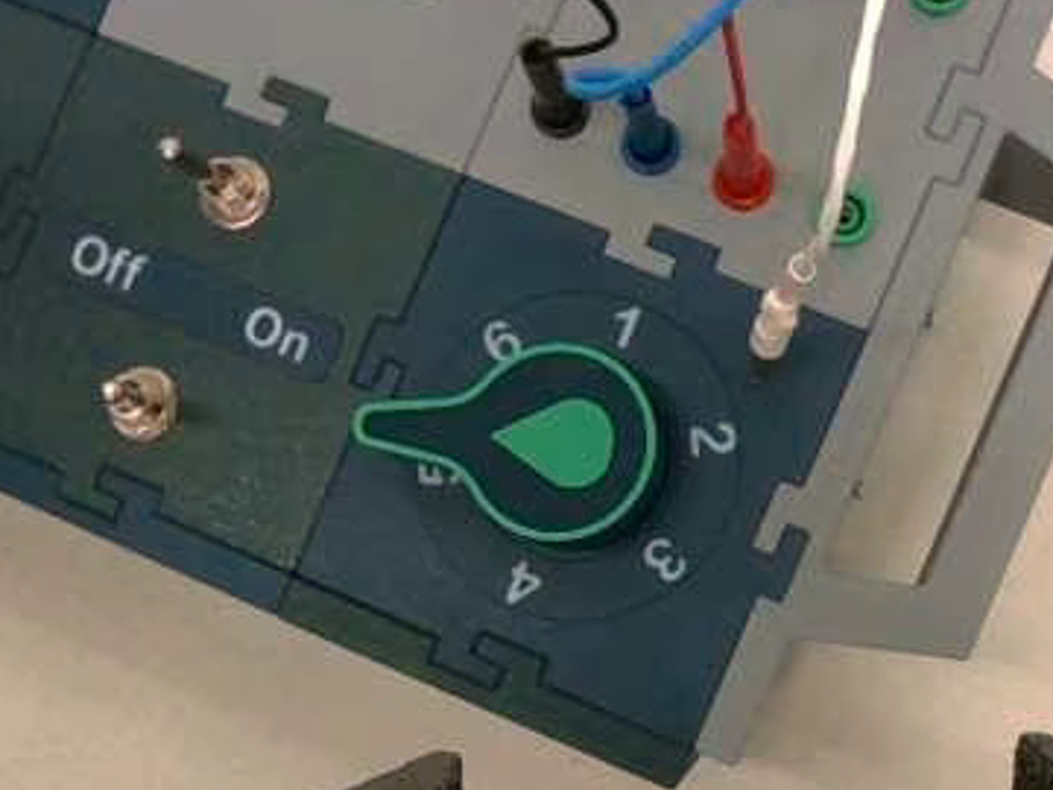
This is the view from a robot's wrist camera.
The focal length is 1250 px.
Q: Tell me how far into the scene the green knob sits, measured from the camera. Use a full sentence.
A: The green knob appears at a camera distance of 26.1 cm.
Q: Judging by the image, how wide do you think the green knob is? Use a full sentence.
A: A grasp on the green knob requires a jaw opening of about 3.6 cm.
Q: Looking at this picture, how long is the green knob? Use a full sentence.
A: The longest visible dimension of the green knob is 6.4 cm.
